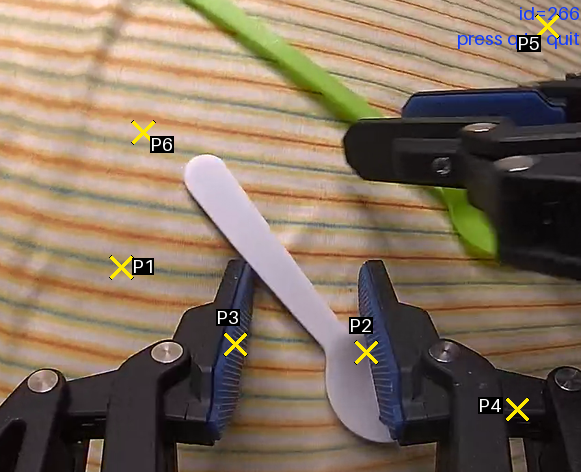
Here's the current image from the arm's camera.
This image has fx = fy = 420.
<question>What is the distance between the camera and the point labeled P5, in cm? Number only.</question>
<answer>18.0</answer>
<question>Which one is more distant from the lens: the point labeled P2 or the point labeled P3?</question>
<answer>point labeled P2</answer>
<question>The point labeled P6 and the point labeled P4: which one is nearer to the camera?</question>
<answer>point labeled P4</answer>
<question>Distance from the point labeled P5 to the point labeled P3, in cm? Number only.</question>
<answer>22.4</answer>
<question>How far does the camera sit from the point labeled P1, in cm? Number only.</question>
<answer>12.0</answer>
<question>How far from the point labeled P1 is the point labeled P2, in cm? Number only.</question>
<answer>8.1</answer>
